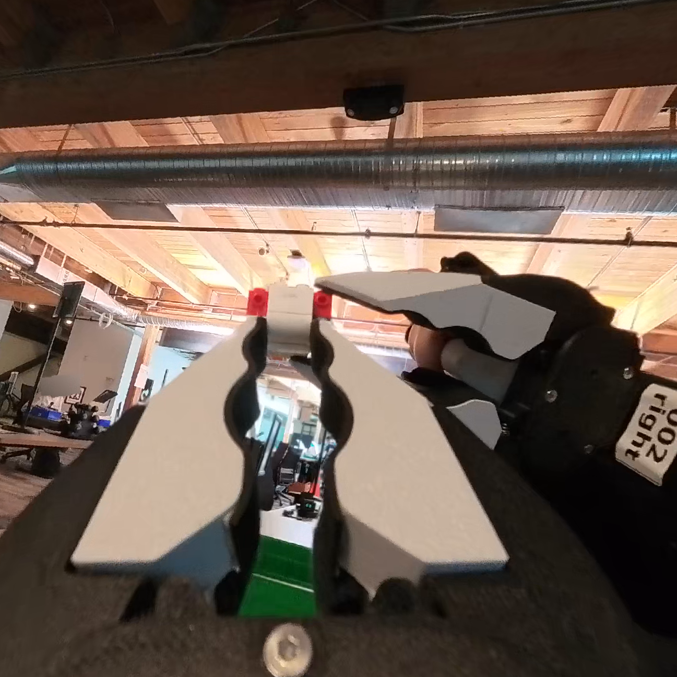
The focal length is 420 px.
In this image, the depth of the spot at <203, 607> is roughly 5.3cm.
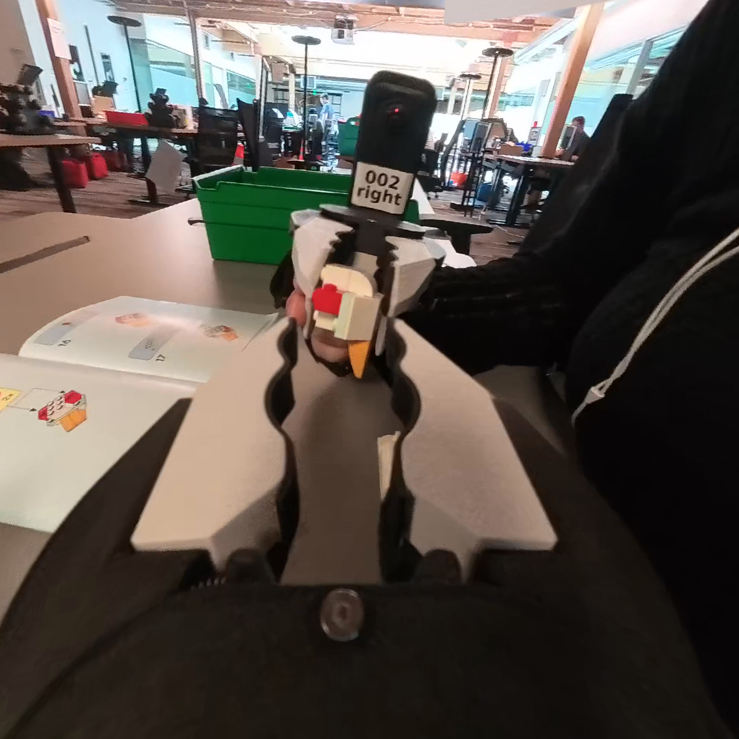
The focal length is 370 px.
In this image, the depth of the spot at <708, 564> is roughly 17.3cm.
